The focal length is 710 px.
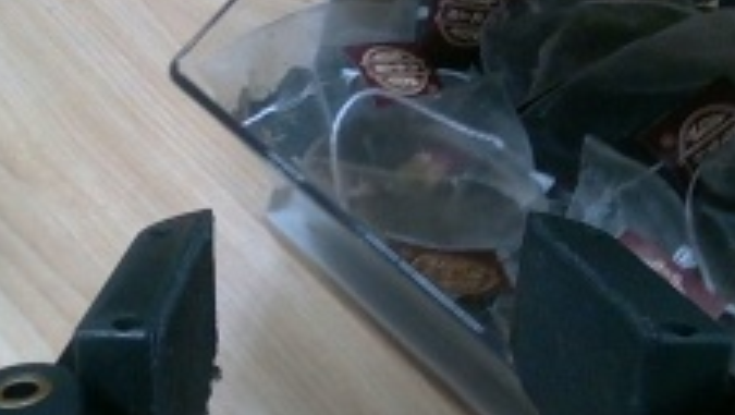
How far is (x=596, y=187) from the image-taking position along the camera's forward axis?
13.6cm

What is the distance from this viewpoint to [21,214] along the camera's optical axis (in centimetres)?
21.3

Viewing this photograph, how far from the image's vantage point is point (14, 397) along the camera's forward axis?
64mm

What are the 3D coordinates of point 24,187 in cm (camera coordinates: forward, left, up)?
(22.0, 11.1, 0.6)

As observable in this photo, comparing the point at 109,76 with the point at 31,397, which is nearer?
the point at 31,397

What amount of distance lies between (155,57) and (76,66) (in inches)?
1.18

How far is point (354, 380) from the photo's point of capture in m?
0.188

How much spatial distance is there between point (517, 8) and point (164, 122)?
141 millimetres

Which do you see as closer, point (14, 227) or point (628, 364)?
point (628, 364)

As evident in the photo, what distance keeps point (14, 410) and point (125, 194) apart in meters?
0.170

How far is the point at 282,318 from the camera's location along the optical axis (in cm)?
19.9

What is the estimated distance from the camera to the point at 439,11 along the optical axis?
0.159 meters

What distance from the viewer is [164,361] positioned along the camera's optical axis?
2.83 inches

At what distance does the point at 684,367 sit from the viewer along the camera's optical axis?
0.073m

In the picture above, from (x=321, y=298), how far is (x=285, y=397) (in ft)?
0.108

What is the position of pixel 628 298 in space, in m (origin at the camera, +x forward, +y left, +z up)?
(0.079, -0.028, -0.010)

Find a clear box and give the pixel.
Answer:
(651, 142)

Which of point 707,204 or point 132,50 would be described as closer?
point 707,204
